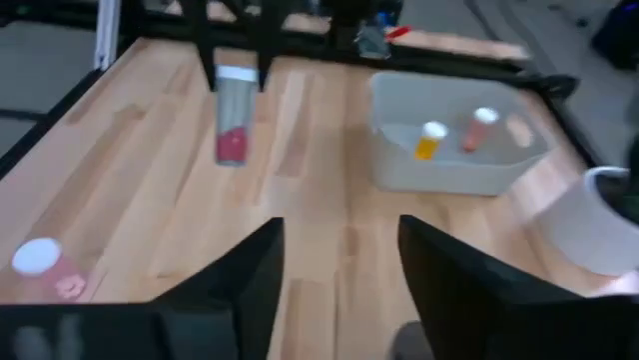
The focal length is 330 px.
If the image is covered over from the bottom upward, is the small bottle at 484,115 hidden before the white cap at 36,256? Answer: no
Horizontally speaking, is the small bottle at 484,115 between the white cap at 36,256 and the right edge of the image? Answer: yes
Gripper's leading side when heading for the small bottle at 484,115, camera view: right or left? Answer: right
